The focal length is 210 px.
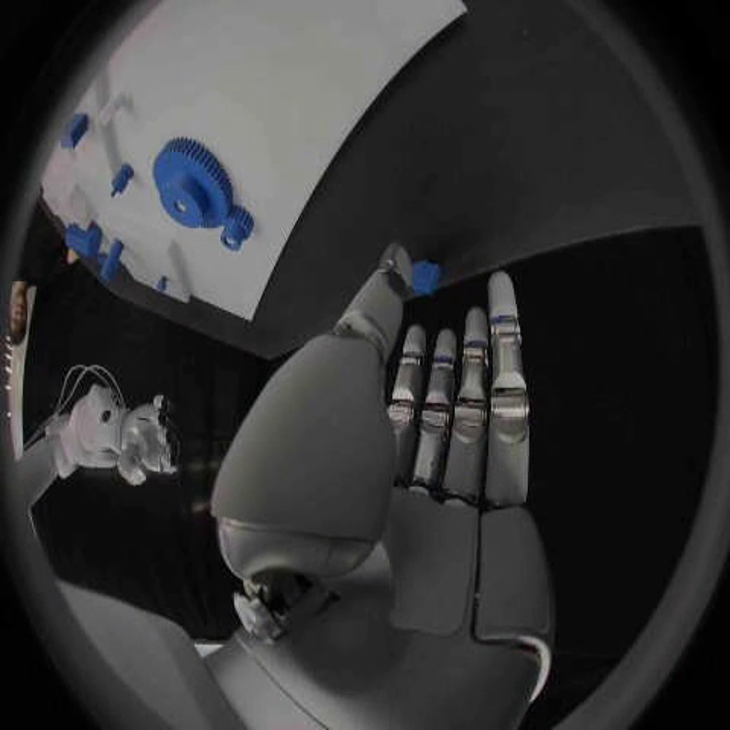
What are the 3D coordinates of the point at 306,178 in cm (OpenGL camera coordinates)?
(-3.8, 9.1, -10.5)

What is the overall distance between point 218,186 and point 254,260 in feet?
0.315

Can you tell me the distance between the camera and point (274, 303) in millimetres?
285

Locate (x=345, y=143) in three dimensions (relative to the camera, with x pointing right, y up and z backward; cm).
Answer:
(-1.2, 9.6, -8.8)

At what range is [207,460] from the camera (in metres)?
0.792

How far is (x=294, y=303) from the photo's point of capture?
0.909 ft

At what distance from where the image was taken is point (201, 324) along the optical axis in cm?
44.7

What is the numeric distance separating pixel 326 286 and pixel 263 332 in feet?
0.858

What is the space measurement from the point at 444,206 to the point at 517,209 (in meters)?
0.049

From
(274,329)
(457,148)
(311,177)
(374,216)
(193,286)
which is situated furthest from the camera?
(274,329)

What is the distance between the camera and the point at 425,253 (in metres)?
0.160

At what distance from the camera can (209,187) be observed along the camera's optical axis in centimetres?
9.1

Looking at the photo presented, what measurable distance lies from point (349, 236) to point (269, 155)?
8.0 cm

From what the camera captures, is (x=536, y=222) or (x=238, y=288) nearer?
(x=536, y=222)

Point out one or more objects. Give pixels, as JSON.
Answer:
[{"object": "board", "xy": [304, 107]}]

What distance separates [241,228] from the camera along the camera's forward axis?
0.413 ft

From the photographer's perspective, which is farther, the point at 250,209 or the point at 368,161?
the point at 250,209

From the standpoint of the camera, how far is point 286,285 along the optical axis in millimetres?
235
